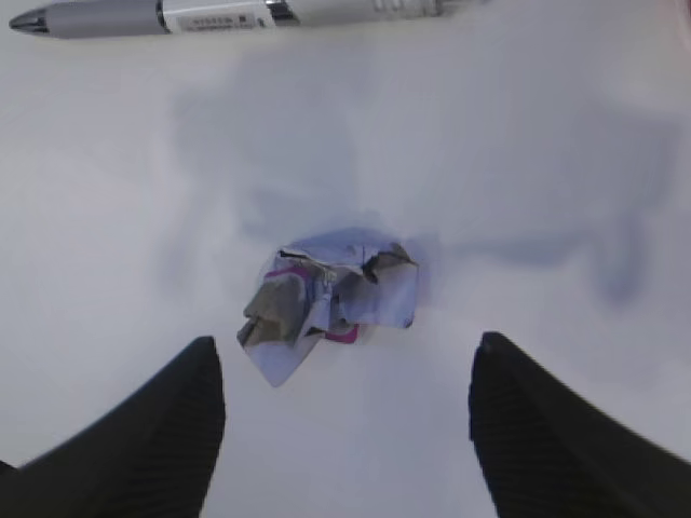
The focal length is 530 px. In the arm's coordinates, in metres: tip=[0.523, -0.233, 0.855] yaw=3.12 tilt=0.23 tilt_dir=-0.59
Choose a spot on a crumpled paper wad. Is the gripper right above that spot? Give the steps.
Crumpled paper wad: at (325, 303)
Spot straight below the gripper: (365, 283)
Offset right in the image ≈ -0.011 m
Offset up in the image ≈ -0.004 m
Image right, in the arm's axes = (cos(yaw), sin(yaw)) = (cos(3.12), sin(3.12)) = (-1.000, 0.022)
Image up, in the arm's axes = (-sin(yaw), cos(yaw)) = (-0.022, -1.000)
Move = offset right × image right + offset up × image up = -0.011 × (-1.000, 0.022) + (-0.004) × (-0.022, -1.000) = (0.011, 0.004) m
New position = tip + move = (0.523, -0.233) + (0.011, 0.004) = (0.534, -0.229) m
Distance to move = √(0.011² + 0.004²) = 0.012 m
Lined up (within 0.02 m)? 0.012 < 0.02, so yes
